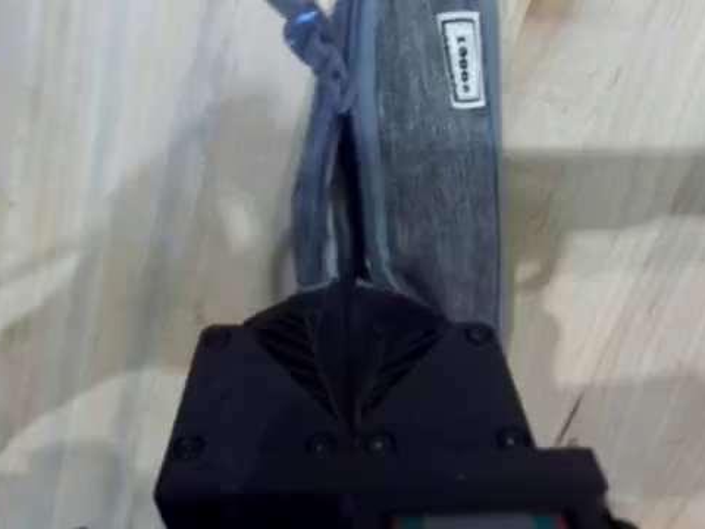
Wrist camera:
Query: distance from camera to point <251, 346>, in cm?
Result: 15.8 cm
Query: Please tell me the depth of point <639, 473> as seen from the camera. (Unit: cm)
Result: 27.5 cm
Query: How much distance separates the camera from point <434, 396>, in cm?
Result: 13.6 cm
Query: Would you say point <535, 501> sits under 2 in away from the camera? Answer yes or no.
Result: No
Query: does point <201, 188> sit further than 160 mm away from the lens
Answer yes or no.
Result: Yes
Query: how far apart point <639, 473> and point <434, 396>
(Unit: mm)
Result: 200 mm
